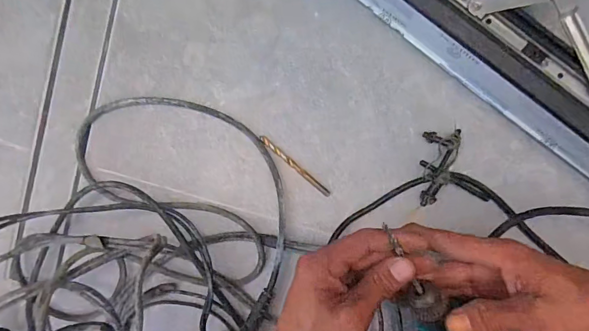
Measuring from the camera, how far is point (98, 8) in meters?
0.429

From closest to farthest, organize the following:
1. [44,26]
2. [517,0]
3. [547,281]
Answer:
[547,281] < [517,0] < [44,26]

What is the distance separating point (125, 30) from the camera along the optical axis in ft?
1.399

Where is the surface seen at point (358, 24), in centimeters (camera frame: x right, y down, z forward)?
(6.6, -14.4, 38.3)

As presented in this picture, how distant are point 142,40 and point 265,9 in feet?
0.478

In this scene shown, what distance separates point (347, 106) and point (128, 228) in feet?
0.951

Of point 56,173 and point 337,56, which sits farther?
point 56,173

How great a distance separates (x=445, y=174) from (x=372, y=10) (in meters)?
0.179

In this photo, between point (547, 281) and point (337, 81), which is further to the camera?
point (337, 81)

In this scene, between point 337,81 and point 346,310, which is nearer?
point 346,310

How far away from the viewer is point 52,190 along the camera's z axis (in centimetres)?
44.3

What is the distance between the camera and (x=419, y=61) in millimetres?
379

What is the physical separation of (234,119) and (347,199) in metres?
0.150

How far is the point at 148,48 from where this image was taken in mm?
423

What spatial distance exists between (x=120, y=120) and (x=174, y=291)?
201mm

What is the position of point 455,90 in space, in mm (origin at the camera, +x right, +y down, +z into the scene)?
(162, -75, 376)

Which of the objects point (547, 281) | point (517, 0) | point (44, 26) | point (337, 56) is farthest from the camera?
point (44, 26)

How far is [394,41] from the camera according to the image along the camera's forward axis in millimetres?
379

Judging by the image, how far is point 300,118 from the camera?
40.0 cm

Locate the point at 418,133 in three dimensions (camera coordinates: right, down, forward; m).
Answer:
(0.127, -0.033, 0.385)

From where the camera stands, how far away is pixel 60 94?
0.436 m

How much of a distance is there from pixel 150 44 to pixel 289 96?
17.0cm

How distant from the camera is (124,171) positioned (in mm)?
433
